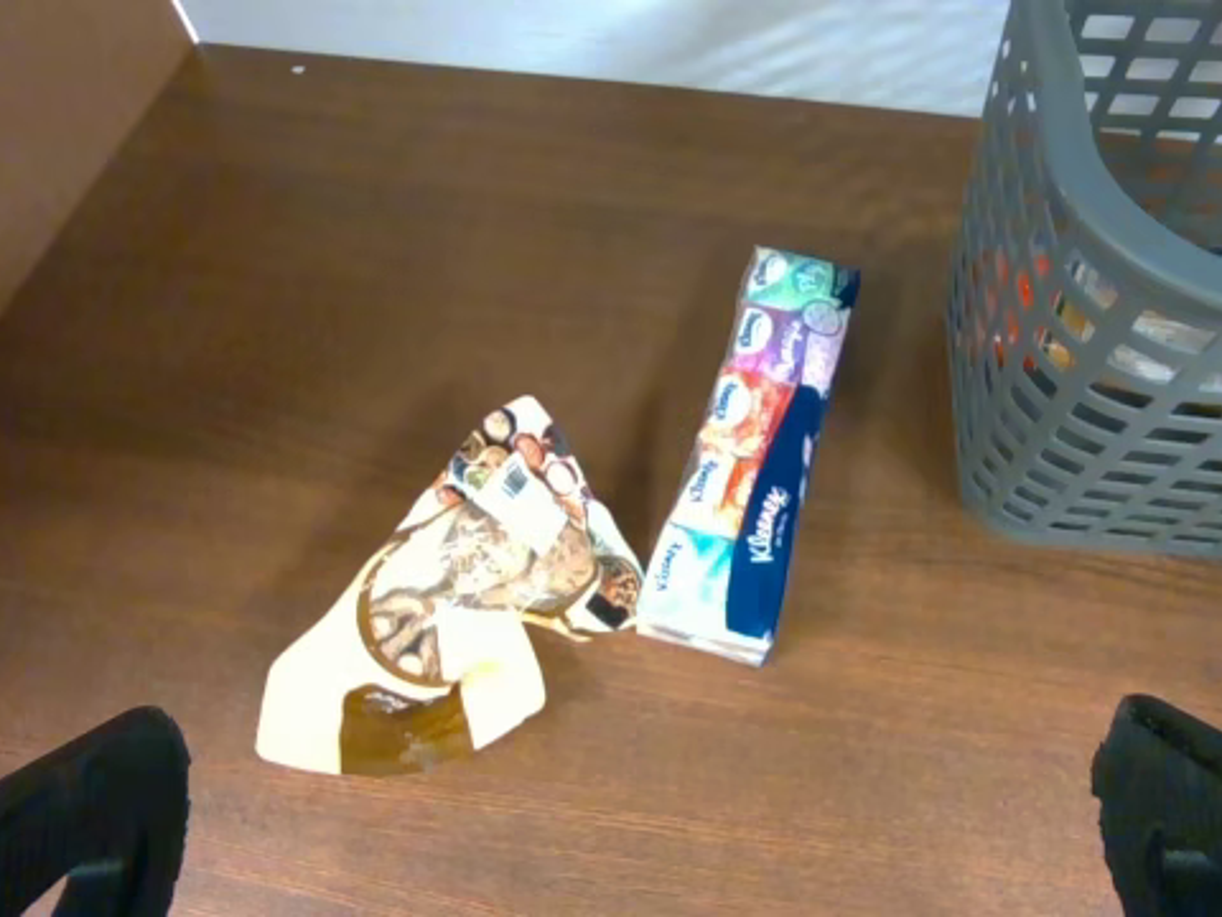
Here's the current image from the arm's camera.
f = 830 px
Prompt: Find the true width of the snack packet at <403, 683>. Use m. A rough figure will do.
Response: 0.12 metres

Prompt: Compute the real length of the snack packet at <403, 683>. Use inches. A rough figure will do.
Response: 8 inches

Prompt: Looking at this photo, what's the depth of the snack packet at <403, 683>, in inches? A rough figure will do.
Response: 17 inches

